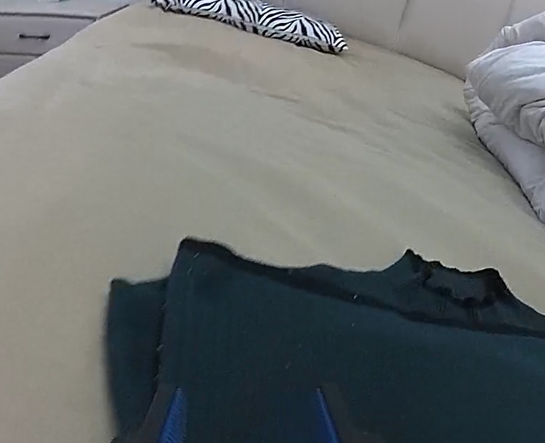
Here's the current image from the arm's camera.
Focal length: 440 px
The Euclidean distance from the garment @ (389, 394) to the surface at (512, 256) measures 32.8cm.
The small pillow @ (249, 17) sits 128.3cm from the camera.
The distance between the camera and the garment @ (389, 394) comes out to 22.8cm.
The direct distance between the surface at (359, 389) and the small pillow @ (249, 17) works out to 129.2cm.
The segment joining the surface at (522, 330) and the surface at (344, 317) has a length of 18.7cm.
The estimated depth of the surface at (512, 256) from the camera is 46.6cm.
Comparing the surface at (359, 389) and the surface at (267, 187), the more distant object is the surface at (267, 187).
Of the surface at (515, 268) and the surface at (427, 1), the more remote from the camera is the surface at (427, 1).
